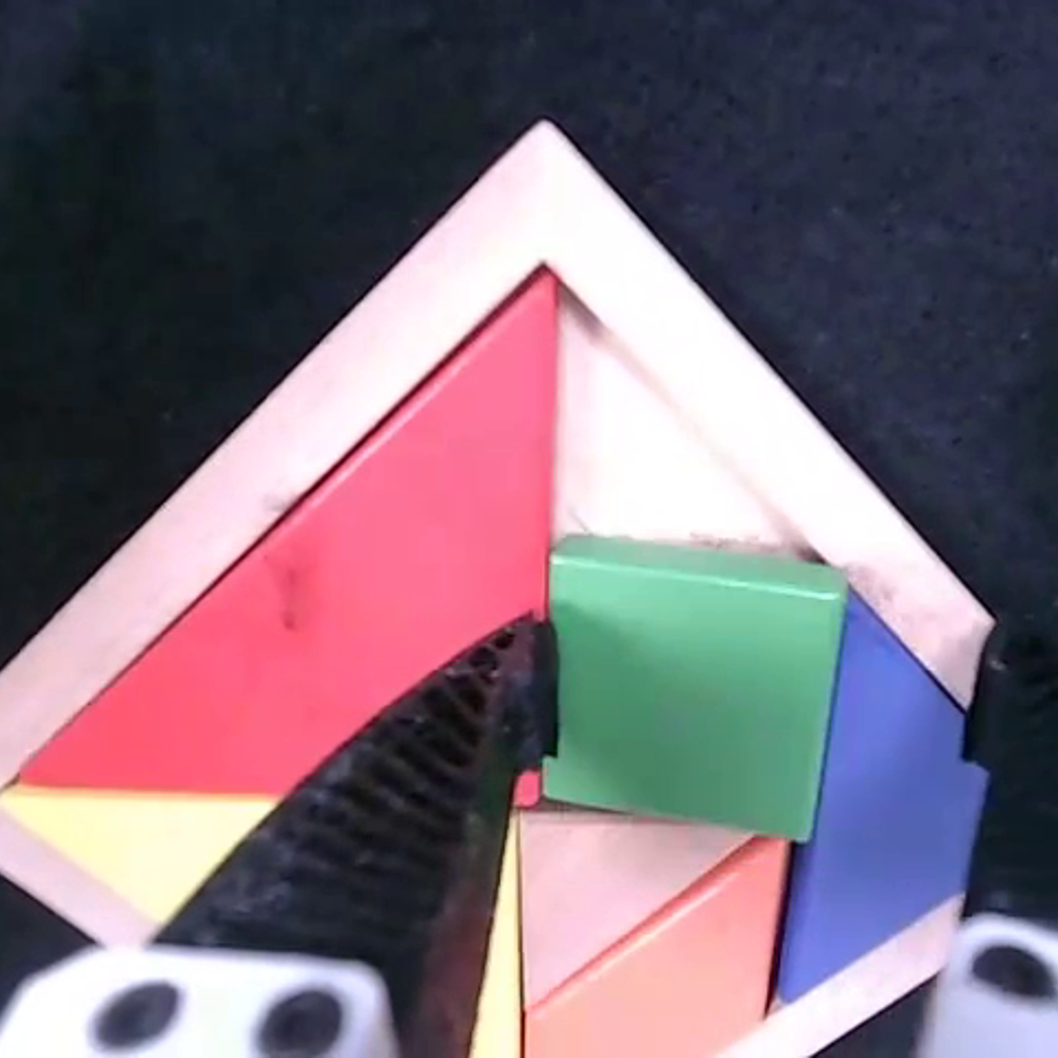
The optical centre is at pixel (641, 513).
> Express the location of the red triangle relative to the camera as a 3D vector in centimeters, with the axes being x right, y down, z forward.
(-2.9, 0.5, 12.7)
